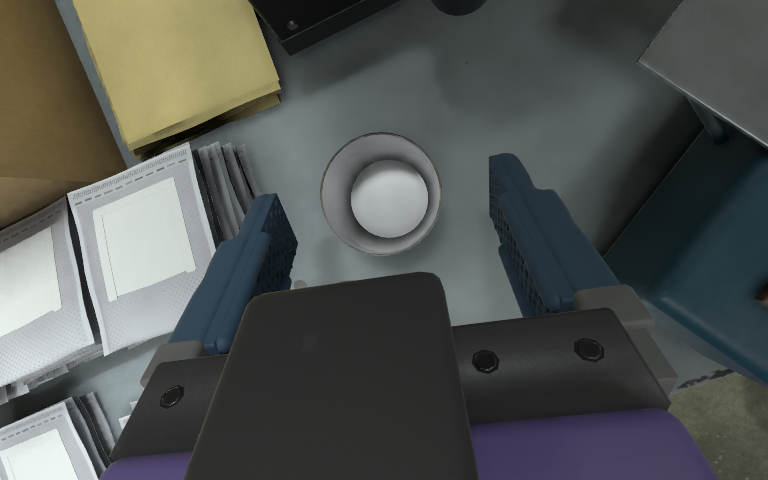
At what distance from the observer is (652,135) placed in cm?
22.2

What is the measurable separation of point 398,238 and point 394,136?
0.07 m

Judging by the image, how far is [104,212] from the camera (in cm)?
19.6

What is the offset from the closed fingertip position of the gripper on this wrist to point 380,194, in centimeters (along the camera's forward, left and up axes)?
(8.2, 0.3, 1.4)

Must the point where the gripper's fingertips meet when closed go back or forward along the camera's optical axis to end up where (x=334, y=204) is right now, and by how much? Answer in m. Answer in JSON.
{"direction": "forward", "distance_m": 0.053}

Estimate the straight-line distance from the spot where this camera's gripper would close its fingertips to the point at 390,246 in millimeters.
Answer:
58

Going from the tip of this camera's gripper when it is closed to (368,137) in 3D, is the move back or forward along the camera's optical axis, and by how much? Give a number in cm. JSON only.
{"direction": "forward", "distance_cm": 3.0}

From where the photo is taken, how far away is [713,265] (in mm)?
159

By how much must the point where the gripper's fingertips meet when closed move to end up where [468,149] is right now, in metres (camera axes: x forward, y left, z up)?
(0.076, -0.052, 0.041)

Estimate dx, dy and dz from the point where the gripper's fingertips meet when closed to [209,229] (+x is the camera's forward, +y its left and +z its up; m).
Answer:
(0.029, 0.088, -0.010)

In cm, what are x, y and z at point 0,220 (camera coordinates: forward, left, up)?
(21.7, 22.4, 1.1)

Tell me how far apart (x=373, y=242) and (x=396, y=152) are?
55mm

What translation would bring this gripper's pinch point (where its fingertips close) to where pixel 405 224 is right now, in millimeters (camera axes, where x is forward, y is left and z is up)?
(82, -13, -6)

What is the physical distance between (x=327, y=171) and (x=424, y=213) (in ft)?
0.25

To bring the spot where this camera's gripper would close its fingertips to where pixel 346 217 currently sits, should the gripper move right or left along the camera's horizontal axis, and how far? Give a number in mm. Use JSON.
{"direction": "left", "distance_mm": 24}

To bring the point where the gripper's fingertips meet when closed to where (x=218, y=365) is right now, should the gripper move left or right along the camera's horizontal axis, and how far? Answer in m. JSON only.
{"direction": "left", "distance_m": 0.035}

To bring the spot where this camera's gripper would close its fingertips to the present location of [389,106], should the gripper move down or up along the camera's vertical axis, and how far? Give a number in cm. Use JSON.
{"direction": "up", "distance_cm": 6.9}

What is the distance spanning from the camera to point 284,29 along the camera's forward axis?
204 mm

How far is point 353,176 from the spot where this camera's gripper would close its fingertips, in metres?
0.09

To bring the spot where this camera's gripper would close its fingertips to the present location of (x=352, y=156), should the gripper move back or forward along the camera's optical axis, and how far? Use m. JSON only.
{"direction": "forward", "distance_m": 0.049}
